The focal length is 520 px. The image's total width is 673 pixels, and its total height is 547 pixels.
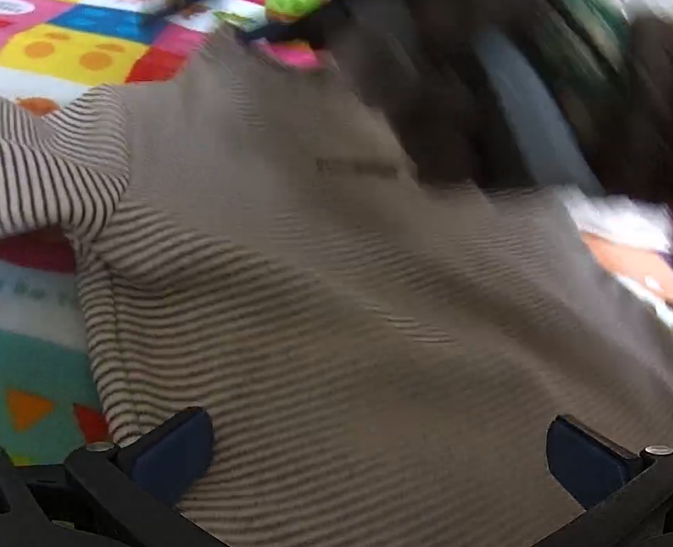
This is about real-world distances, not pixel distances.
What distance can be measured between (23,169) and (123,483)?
0.405 ft

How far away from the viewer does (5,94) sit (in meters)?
0.243

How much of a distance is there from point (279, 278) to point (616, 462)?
0.399 feet

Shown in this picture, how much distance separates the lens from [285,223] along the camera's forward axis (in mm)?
209

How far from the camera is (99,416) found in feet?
0.447

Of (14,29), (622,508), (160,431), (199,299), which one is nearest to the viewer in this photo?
(622,508)

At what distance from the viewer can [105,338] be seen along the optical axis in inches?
5.93

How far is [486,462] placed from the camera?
6.71 inches

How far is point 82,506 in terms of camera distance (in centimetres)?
8.4

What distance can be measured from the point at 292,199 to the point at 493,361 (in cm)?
10.8

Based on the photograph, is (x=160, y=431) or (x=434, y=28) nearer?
(x=160, y=431)

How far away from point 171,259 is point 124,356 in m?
0.038

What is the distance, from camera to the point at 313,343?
0.177 meters

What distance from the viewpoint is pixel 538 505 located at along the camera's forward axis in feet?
0.533

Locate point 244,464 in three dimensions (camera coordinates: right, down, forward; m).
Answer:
(-0.027, 0.054, 0.142)

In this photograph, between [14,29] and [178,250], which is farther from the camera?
[14,29]

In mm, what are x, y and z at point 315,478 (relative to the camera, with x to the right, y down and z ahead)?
(-7, 60, 146)

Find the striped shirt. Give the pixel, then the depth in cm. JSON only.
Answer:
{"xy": [349, 320], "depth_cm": 18.5}
